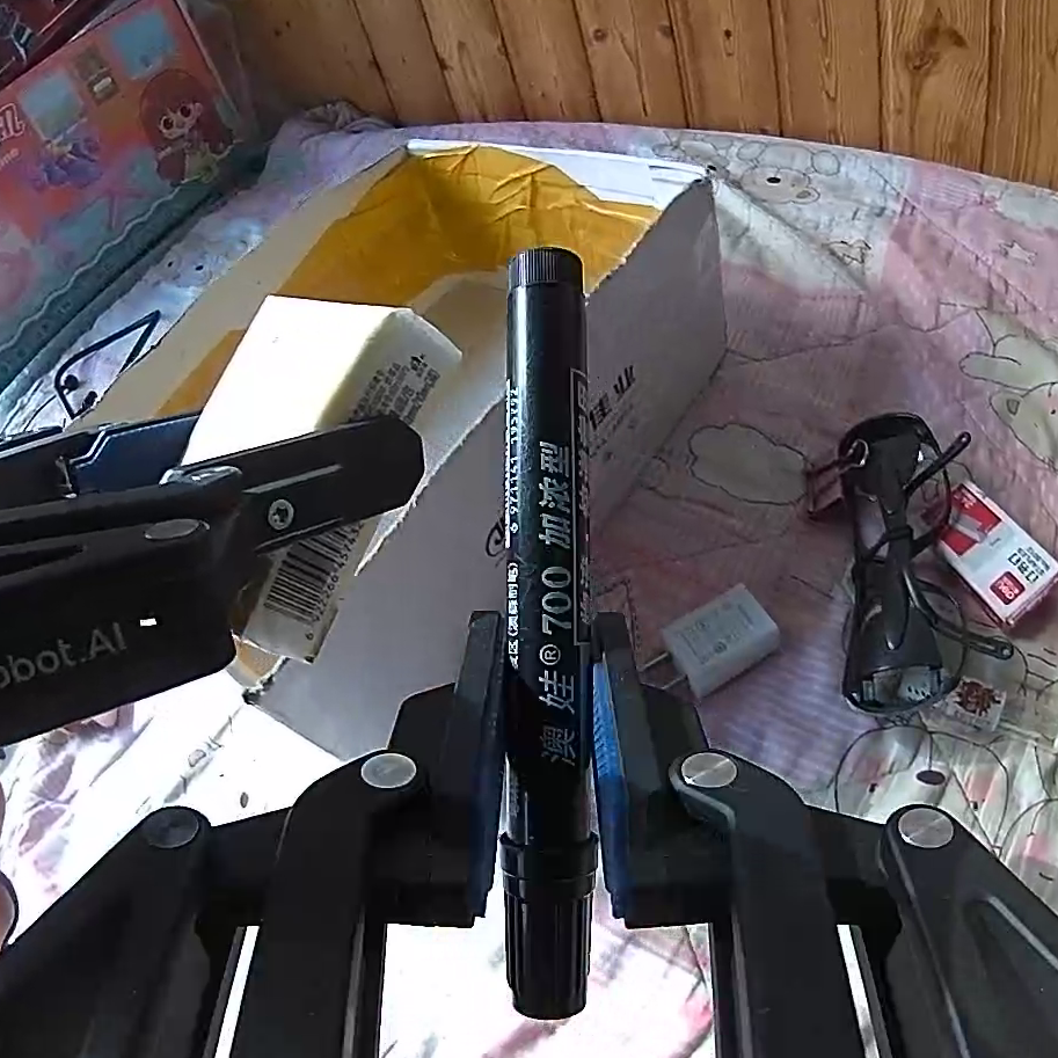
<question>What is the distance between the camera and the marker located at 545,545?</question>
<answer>4.4 in</answer>
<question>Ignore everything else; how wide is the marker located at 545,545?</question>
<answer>0.5 in</answer>
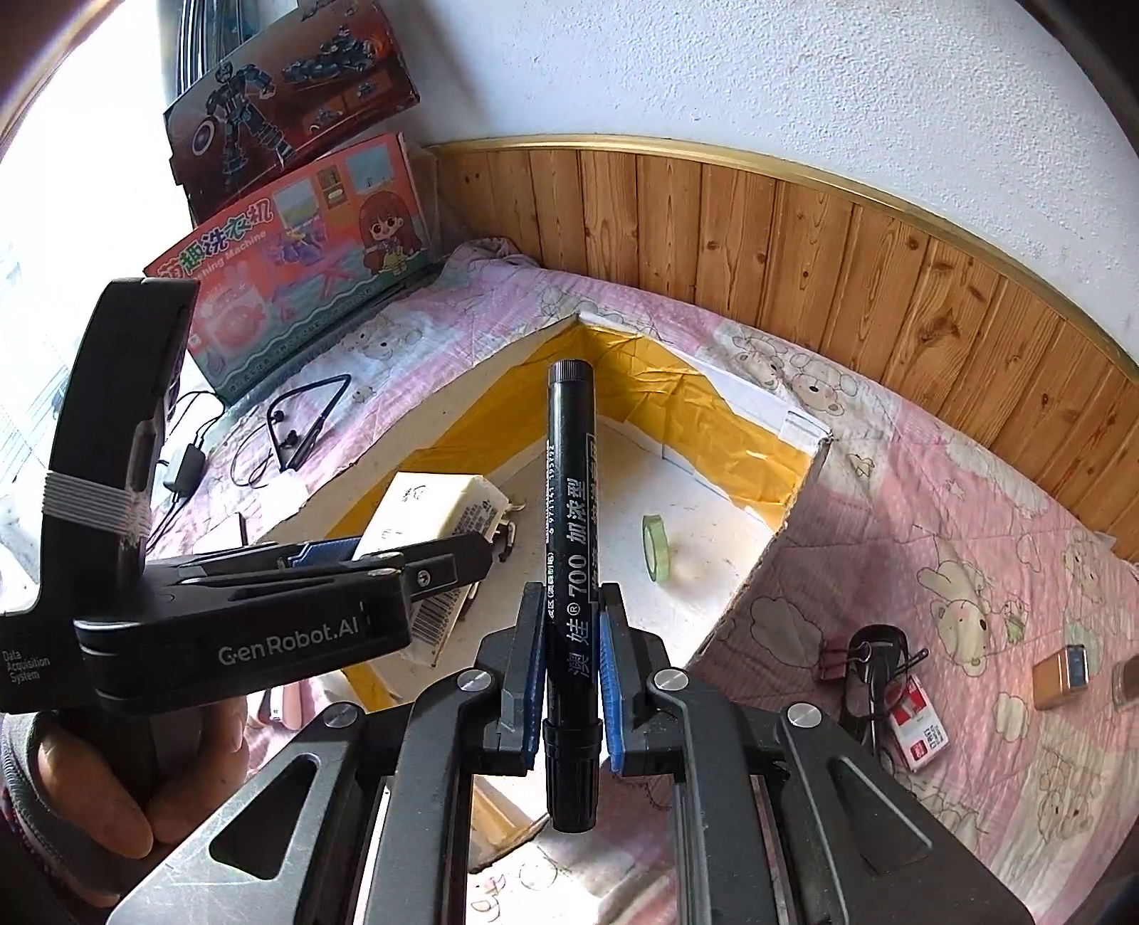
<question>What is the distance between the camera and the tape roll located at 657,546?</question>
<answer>11.3 in</answer>
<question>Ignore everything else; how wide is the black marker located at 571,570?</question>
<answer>0.6 in</answer>
